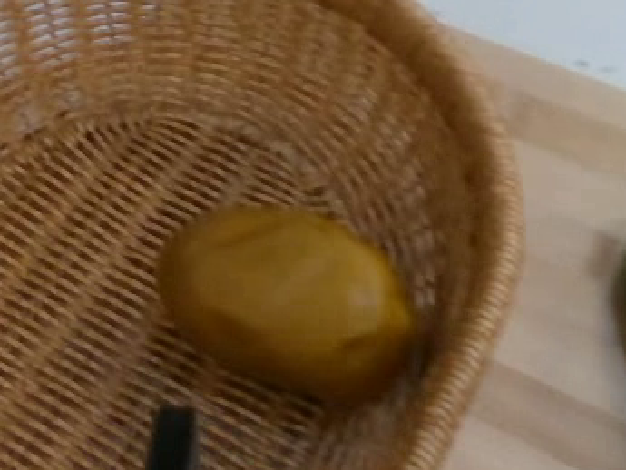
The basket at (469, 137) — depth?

Approximately 374 millimeters.

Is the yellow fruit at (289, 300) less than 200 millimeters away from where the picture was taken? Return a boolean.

False

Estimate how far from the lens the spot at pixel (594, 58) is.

The camera is 493 millimeters from the spot at pixel (594, 58).

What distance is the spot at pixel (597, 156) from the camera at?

The spot at pixel (597, 156) sits about 452 millimeters away.

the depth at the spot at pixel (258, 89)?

The camera is 453 millimeters from the spot at pixel (258, 89).

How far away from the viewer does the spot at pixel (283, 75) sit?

It's roughly 448 millimeters from the lens.

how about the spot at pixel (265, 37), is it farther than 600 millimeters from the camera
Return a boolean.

False

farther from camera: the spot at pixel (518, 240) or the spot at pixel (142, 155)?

The more distant is the spot at pixel (142, 155).

